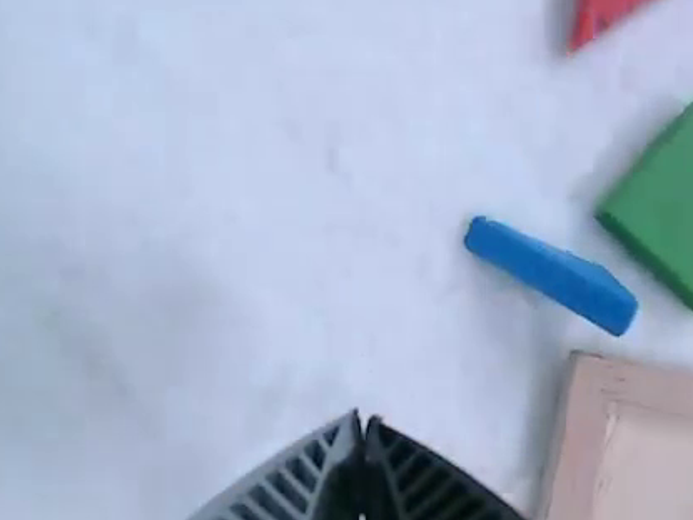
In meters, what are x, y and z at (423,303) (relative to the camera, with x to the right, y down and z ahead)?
(0.018, 0.010, 0.177)

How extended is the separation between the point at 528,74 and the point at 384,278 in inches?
2.32

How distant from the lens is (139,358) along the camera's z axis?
181mm

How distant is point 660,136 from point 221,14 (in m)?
0.106

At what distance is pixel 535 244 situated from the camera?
0.543ft

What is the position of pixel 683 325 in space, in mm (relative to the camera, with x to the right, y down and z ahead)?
(80, 15, 173)

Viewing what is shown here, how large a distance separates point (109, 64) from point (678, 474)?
165 mm

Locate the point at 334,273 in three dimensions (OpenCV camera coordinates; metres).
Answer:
(-0.003, 0.003, 0.179)

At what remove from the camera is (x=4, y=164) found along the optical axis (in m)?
0.186

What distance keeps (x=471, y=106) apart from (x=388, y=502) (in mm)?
103

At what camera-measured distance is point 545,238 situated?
17.6 cm

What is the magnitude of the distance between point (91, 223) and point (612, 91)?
0.127 metres

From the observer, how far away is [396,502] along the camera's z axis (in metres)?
0.104

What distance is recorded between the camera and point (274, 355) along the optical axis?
17.9 centimetres

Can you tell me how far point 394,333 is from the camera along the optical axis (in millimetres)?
177

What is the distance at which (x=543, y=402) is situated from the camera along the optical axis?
0.570 ft

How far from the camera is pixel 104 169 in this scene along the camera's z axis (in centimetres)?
18.4

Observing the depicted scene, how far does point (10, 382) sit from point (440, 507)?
121 mm
